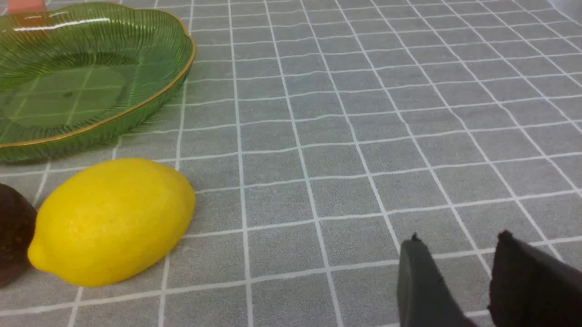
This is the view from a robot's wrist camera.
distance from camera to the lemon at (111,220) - 8.4 inches.
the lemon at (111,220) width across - 2.6 inches.
